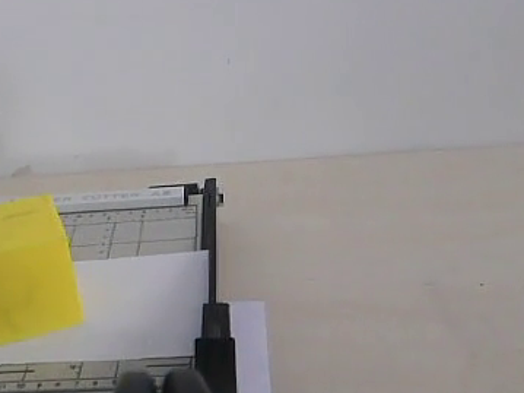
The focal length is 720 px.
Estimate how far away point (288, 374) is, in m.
0.427
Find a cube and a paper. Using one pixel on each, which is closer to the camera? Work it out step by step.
Cube: pixel (10, 246), depth ≈ 39.5 cm
Paper: pixel (143, 303), depth ≈ 44.1 cm
Comparison: 39.5 < 44.1
Closer to the camera: cube
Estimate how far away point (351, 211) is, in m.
0.585
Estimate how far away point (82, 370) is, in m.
0.391
